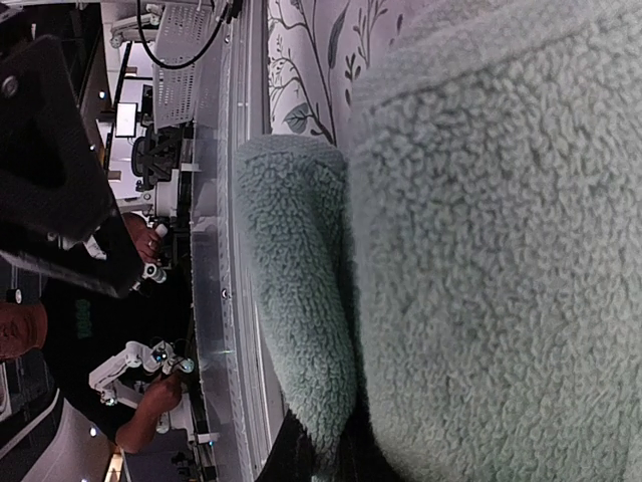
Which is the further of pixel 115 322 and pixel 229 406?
pixel 115 322

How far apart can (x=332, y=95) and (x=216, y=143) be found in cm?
28.4

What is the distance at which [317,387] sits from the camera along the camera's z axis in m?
0.072

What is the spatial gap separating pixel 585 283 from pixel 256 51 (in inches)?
10.80

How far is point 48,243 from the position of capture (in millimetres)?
104

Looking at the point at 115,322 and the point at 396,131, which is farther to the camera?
the point at 115,322

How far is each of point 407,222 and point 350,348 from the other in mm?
32

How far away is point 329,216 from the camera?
0.271 ft

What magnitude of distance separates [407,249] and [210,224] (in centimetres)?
37.5

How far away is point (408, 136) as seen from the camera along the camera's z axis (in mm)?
62

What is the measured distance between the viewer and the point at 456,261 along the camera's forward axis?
0.057 m

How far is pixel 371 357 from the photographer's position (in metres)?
0.070

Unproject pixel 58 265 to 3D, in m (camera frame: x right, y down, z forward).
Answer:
(-0.100, 0.010, 0.103)

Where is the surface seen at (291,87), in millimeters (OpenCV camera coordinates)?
(-16, -75, 160)

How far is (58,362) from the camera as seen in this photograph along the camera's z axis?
804 mm

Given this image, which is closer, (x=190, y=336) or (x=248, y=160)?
(x=248, y=160)

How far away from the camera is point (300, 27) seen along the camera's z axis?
0.498 ft
